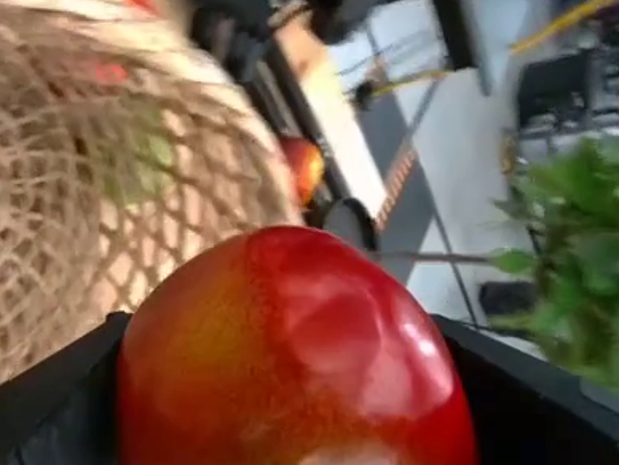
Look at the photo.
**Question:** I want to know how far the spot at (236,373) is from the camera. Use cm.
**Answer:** 7.2 cm

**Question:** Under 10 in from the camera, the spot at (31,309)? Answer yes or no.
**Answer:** No

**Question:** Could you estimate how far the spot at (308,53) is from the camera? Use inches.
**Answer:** 26.6 in

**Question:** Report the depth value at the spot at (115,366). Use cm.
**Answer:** 8.1 cm

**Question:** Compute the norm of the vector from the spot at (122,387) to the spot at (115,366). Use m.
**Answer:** 0.004 m

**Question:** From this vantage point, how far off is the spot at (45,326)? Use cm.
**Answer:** 35.3 cm

